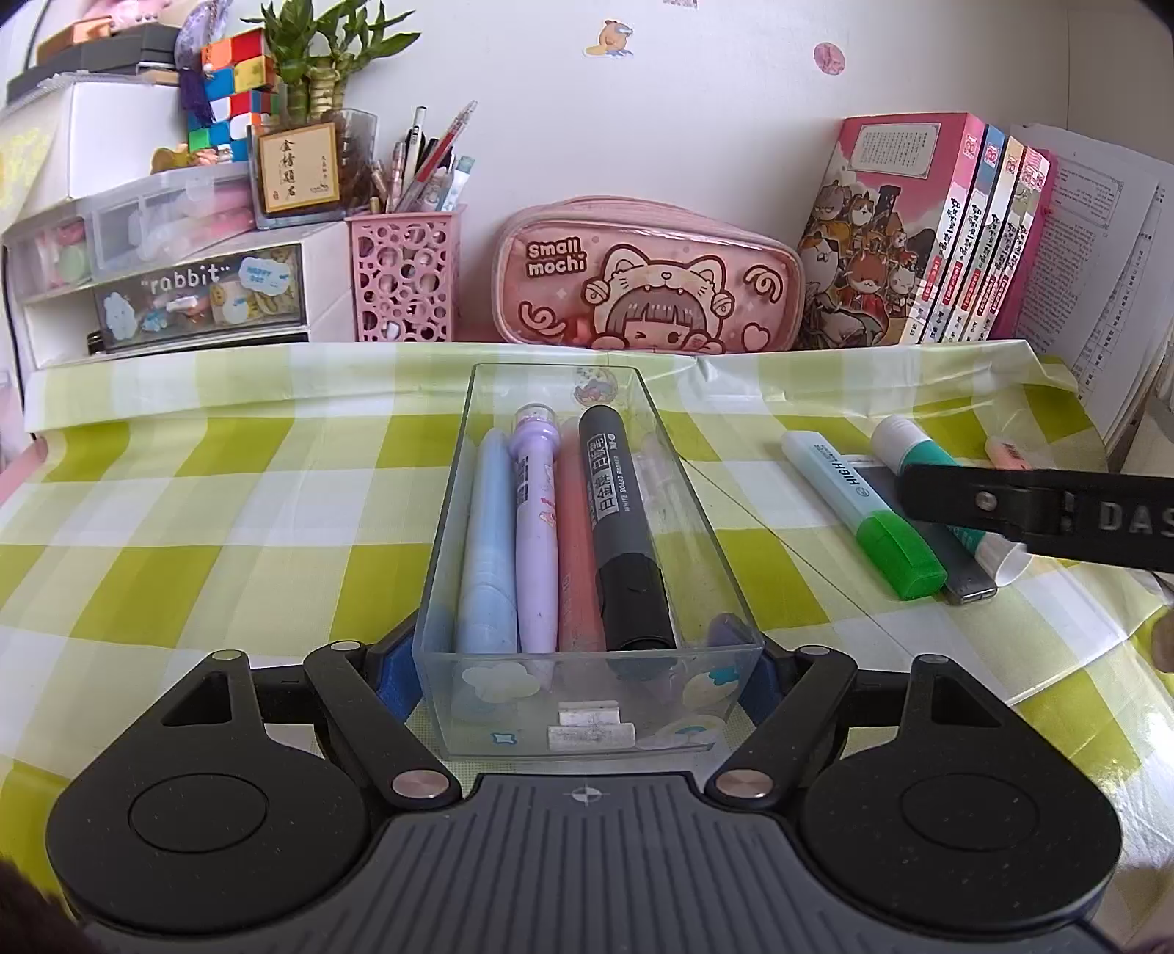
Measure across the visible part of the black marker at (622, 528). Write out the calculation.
Real size ≈ 1.8 cm
Endpoints: (591, 534), (649, 524)
Size in pixels = sqrt((649 - 591)^2 + (534 - 524)^2) = 59 px
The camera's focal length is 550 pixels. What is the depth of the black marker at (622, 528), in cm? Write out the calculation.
Distance from the camera = focal length * real size / size in pixels = 550 * 1.8 / 59 = 16.8 cm
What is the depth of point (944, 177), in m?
0.250
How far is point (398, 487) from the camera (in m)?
0.227
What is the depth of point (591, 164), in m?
0.370
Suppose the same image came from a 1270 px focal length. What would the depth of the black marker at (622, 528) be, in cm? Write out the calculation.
Distance from the camera = focal length * real size / size in pixels = 1270 * 1.8 / 59 = 38.7 cm
